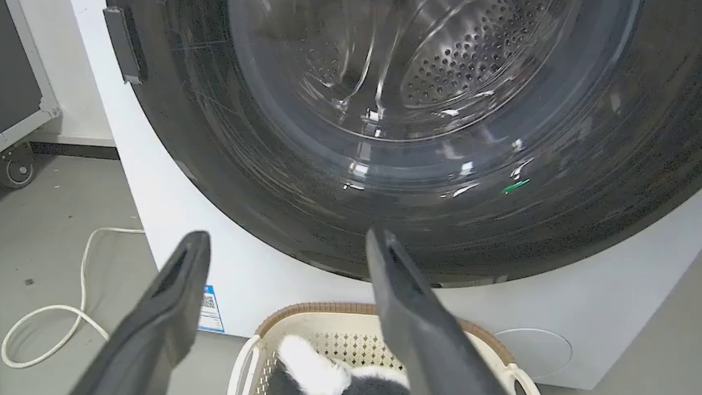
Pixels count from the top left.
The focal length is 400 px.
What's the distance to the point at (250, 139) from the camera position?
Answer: around 14.8in
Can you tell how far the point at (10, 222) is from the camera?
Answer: around 33.5in
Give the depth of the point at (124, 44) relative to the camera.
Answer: around 12.3in
